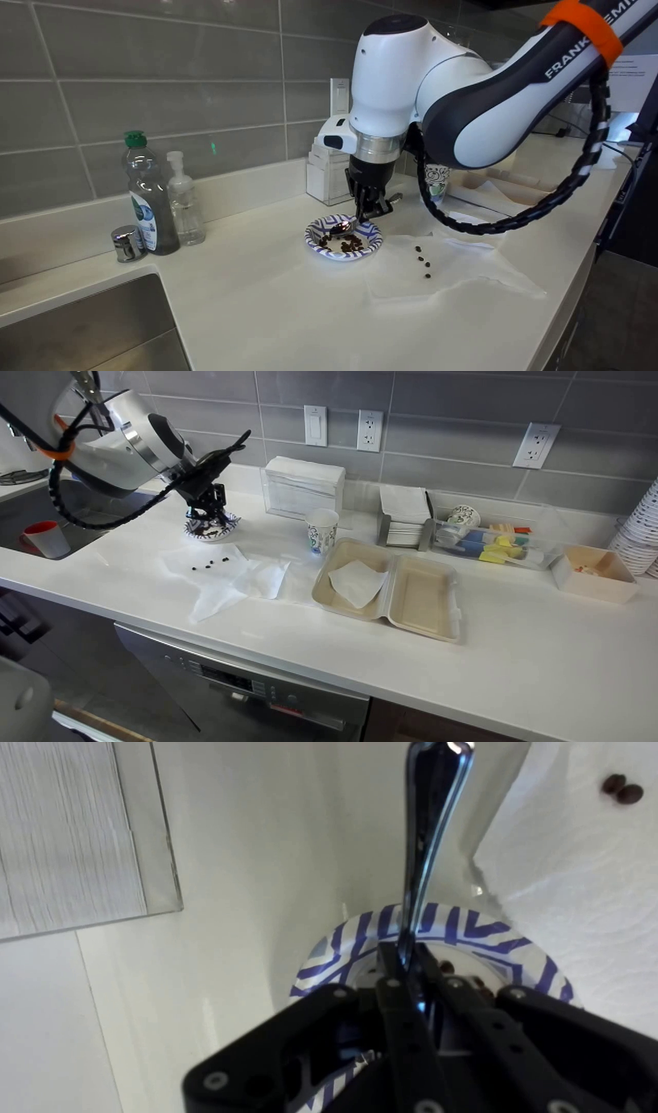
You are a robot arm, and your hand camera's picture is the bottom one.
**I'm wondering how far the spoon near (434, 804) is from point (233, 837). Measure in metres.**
0.155 metres.

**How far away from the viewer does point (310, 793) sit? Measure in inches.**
8.7 inches.

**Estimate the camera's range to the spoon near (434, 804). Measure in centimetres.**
12.3 centimetres.

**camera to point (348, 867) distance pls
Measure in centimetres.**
22.0 centimetres.

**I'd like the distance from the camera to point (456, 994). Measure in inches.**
4.8 inches.

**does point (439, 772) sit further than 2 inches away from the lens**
Yes.

